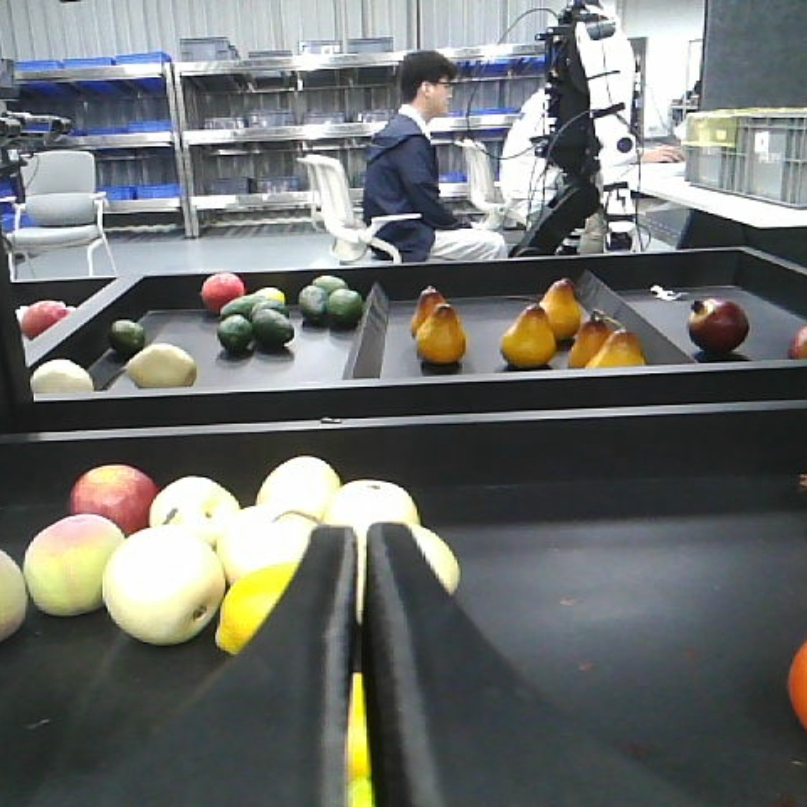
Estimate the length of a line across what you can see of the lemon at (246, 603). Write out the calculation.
Actual size ≈ 6.5 cm
Opposite edges: (218, 644), (275, 564)
Size in the image = √((275 − 218)² + (644 − 564)²) = 98 px
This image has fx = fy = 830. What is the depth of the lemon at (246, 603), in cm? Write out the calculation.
Depth = focal length × actual size / size in the image = 830 × 6.5 / 98 = 55.1 cm
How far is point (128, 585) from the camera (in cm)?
58.8
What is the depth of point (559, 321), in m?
1.249
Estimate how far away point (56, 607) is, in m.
0.643
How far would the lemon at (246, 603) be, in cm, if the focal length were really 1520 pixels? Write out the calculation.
Depth = focal length × actual size / size in the image = 1520 × 6.5 / 98 = 100.8 cm
